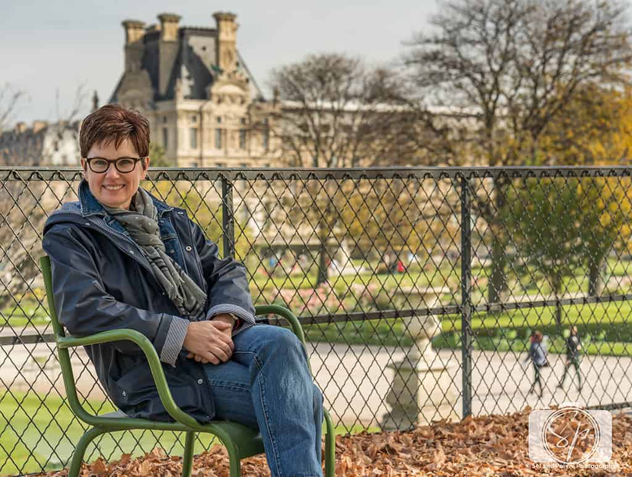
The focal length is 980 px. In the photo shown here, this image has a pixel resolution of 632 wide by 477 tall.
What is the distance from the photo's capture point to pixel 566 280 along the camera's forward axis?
1300 inches

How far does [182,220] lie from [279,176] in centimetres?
129

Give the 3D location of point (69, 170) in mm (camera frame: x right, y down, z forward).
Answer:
(-999, -278, 3957)

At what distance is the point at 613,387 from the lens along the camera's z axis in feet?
54.3

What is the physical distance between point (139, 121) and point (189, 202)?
27.6 m

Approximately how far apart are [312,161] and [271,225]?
5.88 metres

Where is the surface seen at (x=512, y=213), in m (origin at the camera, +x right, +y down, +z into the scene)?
(1.24, -0.16, 6.16)

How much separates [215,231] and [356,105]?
10.4 meters

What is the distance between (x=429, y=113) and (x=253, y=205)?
12.5m

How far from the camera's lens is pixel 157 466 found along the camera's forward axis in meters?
4.20

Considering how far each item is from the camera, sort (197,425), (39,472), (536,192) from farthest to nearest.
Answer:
(536,192)
(39,472)
(197,425)

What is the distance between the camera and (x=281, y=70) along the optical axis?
4097 centimetres

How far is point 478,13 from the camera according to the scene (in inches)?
1220

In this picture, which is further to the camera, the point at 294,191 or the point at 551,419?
the point at 294,191

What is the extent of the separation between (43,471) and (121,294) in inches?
59.1

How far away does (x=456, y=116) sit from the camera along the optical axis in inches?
1192

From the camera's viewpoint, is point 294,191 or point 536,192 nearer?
point 536,192

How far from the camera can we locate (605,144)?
2797 cm

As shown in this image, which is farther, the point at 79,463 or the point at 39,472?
the point at 39,472

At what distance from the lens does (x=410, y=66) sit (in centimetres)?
3003

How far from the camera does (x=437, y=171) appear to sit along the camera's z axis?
4906 millimetres

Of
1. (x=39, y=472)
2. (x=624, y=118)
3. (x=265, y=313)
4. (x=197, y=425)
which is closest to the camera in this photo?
(x=197, y=425)

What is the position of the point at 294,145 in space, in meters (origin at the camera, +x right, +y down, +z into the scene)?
(-0.88, -3.74, 39.44)
